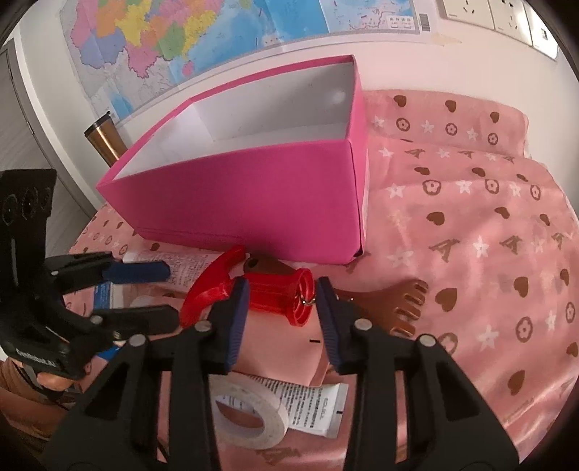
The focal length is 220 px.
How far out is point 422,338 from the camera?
6.2cm

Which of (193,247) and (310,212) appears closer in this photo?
(310,212)

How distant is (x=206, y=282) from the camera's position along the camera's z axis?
0.155 metres

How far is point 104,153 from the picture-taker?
39.6cm

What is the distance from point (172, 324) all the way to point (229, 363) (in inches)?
2.48

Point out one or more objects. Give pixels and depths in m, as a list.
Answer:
- pink open box (253, 203): 0.135 m
- bronze tumbler (105, 139): 0.378 m
- tape roll (249, 416): 0.104 m

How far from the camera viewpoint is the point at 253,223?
0.153 meters

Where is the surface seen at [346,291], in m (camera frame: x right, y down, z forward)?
(0.045, 0.044, 0.146)

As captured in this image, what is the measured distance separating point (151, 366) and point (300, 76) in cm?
34.1

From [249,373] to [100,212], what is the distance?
529 millimetres

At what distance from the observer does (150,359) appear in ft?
0.199

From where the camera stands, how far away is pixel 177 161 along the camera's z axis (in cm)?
33.1

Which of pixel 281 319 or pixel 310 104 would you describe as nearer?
pixel 281 319

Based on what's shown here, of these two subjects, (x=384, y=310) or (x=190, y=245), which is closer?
(x=384, y=310)

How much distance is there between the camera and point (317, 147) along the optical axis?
0.091m

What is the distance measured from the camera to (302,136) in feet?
1.018

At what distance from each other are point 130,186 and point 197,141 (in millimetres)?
237

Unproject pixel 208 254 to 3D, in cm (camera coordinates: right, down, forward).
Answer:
(-6.6, 2.5, 19.6)
